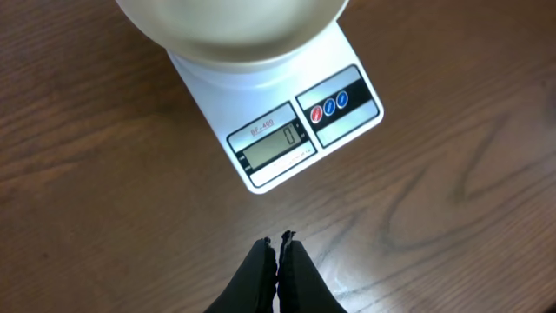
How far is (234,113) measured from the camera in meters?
0.253

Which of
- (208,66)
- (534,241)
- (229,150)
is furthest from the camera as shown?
(534,241)

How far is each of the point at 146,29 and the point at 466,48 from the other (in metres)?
0.314

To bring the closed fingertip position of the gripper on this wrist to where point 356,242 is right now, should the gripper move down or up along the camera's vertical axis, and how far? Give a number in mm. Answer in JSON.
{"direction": "down", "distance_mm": 51}

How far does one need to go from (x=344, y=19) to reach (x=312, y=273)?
28.4 cm

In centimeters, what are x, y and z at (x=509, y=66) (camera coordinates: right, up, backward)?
(25.1, 9.9, -30.6)

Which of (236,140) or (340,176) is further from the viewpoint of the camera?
(340,176)

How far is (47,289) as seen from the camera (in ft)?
0.821

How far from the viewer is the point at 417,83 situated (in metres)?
0.295

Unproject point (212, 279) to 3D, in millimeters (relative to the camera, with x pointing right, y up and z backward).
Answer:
(-64, -115, -265)

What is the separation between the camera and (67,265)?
25.3cm

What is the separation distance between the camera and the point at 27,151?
255 millimetres

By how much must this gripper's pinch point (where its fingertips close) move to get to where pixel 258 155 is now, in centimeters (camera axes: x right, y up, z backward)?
(-1.9, 3.5, -16.2)

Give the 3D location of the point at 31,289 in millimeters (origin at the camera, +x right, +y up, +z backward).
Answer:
(-221, -118, -249)

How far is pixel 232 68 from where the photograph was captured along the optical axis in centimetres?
18.4

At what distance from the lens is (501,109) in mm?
303

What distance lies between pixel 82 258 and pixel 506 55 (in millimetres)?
478

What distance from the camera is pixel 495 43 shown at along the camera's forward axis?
30.6cm

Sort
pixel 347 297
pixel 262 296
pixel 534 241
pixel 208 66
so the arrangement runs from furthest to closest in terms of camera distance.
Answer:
1. pixel 534 241
2. pixel 347 297
3. pixel 208 66
4. pixel 262 296

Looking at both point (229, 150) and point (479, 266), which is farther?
point (479, 266)

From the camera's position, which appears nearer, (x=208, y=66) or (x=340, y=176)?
(x=208, y=66)

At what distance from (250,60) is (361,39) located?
16.3 centimetres

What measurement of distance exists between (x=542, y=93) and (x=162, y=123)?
1.330ft

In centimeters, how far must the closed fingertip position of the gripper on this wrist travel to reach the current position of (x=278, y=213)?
18.0

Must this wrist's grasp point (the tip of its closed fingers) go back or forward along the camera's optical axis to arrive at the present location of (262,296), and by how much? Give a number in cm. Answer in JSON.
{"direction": "back", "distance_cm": 2.8}

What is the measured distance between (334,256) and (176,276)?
0.151 meters

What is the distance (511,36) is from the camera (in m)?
0.308
